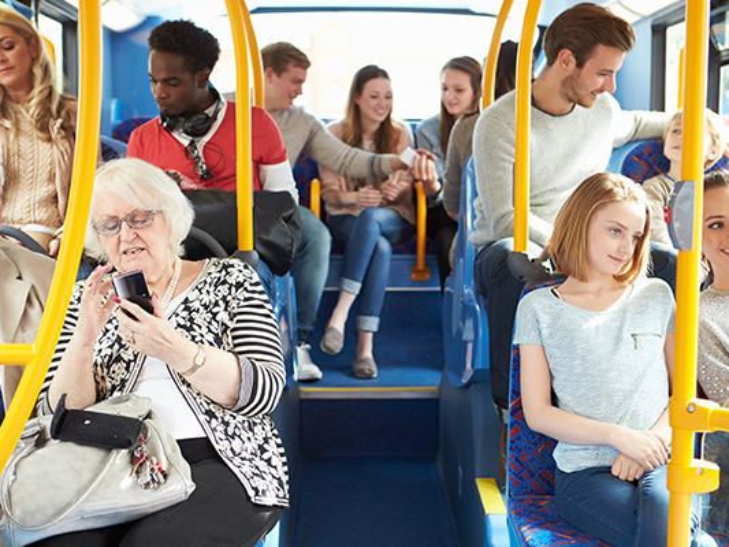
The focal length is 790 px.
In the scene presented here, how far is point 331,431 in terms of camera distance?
3.66 m

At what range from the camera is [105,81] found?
193 inches

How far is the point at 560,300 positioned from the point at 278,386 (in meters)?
0.72

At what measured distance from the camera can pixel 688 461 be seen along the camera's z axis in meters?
1.39

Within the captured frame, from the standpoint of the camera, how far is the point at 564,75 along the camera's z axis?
2.71 metres

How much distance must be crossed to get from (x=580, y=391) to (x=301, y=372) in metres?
1.98

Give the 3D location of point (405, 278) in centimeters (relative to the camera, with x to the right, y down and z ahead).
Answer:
(22, 3, 433)

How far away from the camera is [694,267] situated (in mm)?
1355

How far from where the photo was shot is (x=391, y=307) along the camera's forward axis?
4393 mm

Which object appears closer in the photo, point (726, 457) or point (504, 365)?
point (726, 457)

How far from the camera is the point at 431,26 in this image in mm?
4818

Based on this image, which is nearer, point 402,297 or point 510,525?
point 510,525

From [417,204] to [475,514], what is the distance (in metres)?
2.03

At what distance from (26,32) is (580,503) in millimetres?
2273

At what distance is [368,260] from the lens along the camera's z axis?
3977 millimetres

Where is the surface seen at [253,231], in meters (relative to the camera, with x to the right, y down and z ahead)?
(-0.34, -0.13, 2.41)

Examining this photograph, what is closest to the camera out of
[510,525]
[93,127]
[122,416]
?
[93,127]

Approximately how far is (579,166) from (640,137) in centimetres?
34

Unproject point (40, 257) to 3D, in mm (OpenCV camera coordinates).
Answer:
(-797, -39, 1938)

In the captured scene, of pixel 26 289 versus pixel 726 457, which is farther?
pixel 26 289

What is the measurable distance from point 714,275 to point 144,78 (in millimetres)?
3855

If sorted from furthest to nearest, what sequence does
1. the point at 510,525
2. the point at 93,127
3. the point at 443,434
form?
the point at 443,434 > the point at 510,525 > the point at 93,127

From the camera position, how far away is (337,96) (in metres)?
4.97
